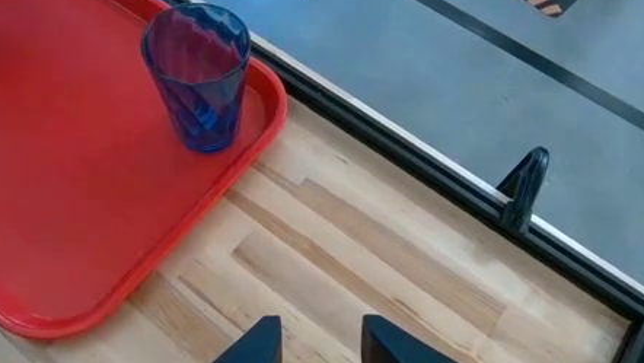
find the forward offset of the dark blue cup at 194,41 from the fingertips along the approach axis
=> 37 cm
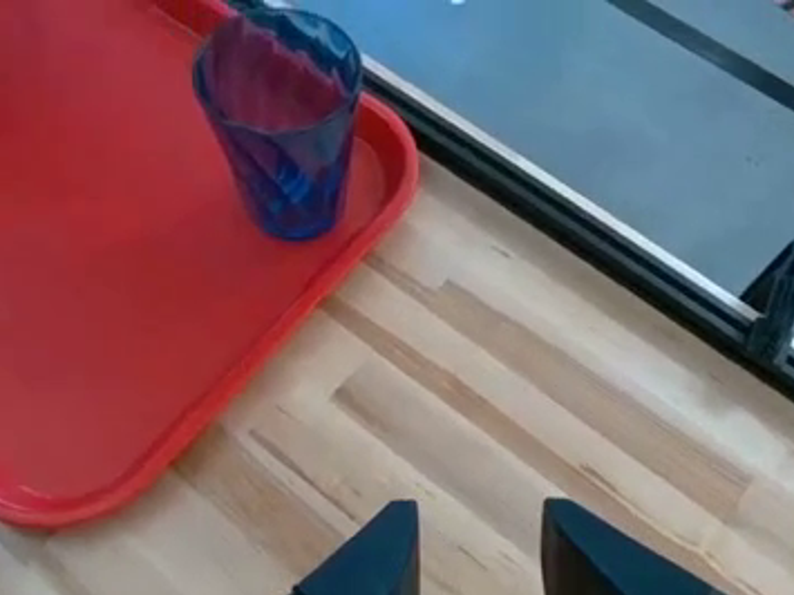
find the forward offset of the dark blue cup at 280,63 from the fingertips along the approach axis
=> 37 cm
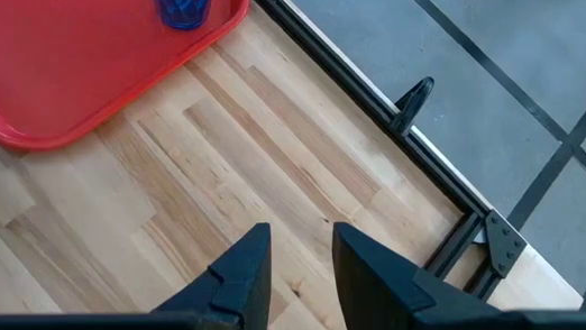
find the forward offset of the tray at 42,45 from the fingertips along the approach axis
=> 35 cm
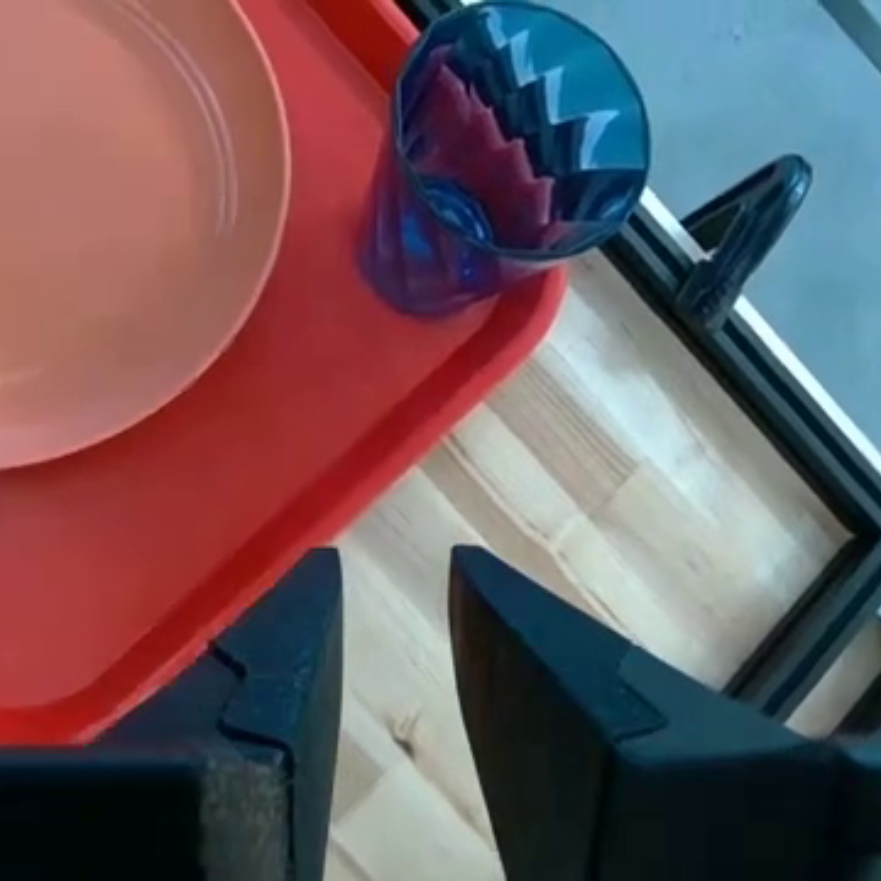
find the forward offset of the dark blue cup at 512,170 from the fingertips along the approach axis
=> 23 cm
